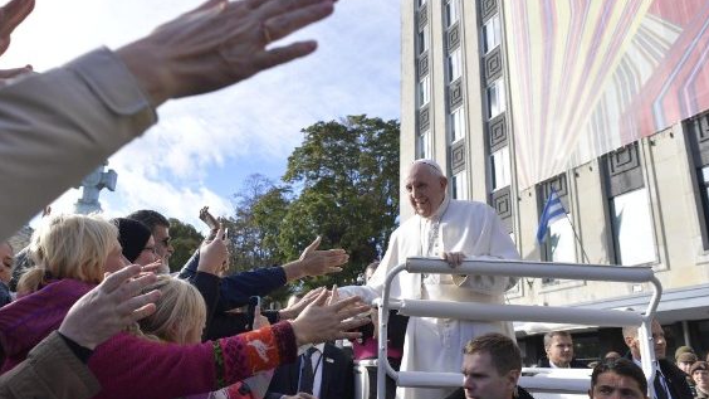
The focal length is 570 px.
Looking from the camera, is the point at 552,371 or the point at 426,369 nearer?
the point at 426,369

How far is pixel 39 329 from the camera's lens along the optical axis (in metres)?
1.67

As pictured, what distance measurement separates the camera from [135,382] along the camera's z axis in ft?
5.26

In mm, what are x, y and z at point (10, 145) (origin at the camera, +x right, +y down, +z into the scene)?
(-435, -69, 688)

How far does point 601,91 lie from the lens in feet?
48.3

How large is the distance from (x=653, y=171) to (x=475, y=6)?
11.8m

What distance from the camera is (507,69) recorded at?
21.3 m

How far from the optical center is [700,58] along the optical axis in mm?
12658

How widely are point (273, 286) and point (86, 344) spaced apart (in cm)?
226

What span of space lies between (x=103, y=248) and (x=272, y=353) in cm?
79

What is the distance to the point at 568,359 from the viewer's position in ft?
22.4

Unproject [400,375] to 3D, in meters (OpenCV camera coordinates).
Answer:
(0.23, 0.89, 2.88)

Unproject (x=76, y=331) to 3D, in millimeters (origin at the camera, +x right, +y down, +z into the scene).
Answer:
(-728, 345, 1420)

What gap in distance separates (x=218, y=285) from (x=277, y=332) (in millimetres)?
1244

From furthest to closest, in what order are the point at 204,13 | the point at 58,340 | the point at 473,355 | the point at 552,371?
1. the point at 552,371
2. the point at 473,355
3. the point at 58,340
4. the point at 204,13

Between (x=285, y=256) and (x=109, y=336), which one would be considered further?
(x=285, y=256)

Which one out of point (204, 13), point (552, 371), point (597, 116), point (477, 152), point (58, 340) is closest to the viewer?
point (204, 13)

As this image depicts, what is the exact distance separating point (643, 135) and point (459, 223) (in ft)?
39.5

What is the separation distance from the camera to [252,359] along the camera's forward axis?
66.9 inches

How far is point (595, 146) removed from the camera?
15285 mm

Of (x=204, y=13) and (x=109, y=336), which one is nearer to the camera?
(x=204, y=13)

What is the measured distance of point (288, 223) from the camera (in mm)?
25349

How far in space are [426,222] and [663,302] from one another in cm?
1238
